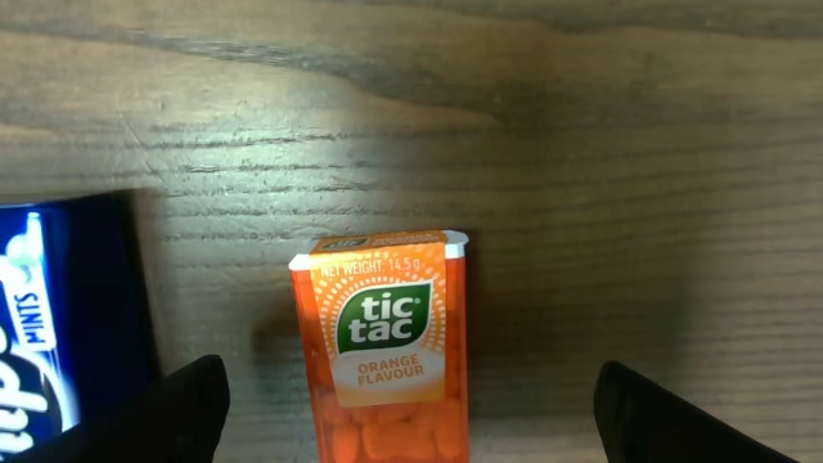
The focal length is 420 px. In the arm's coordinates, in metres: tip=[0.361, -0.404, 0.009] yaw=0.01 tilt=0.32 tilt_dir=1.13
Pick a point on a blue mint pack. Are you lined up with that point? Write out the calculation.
Blue mint pack: pixel (52, 322)
Going straight down, the gripper lands at: (403, 386)
Gap right in the image: about -0.072 m
Gap up in the image: about 0.020 m
Image right, in the arm's axes = (cos(yaw), sin(yaw)) = (cos(0.01), sin(0.01)) = (1.000, 0.010)
Image up, in the arm's axes = (-sin(yaw), cos(yaw)) = (-0.010, 1.000)
Move = gap right * image right + gap up * image up = -0.072 * (1.000, 0.010) + 0.020 * (-0.010, 1.000) = (-0.072, 0.019) m
Target = tip + move = (0.361, -0.404) + (-0.072, 0.019) = (0.289, -0.385) m
Length of the move = sqrt((-0.072)^2 + 0.019^2) = 0.074 m
Lined up (within 0.02 m)? 0.074 >= 0.02, so no
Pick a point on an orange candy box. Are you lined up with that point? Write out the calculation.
Orange candy box: pixel (383, 350)
Going straight down, the gripper lands at: (403, 386)
Gap right in the image: about -0.005 m
Gap up in the image: about 0.012 m
Image right, in the arm's axes = (cos(yaw), sin(yaw)) = (cos(0.01), sin(0.01)) = (1.000, 0.010)
Image up, in the arm's axes = (-sin(yaw), cos(yaw)) = (-0.010, 1.000)
Move = gap right * image right + gap up * image up = -0.005 * (1.000, 0.010) + 0.012 * (-0.010, 1.000) = (-0.005, 0.012) m
Target = tip + move = (0.361, -0.404) + (-0.005, 0.012) = (0.356, -0.392) m
Length of the move = sqrt((-0.005)^2 + 0.012^2) = 0.013 m
Lined up (within 0.02 m)? 0.013 < 0.02, so yes
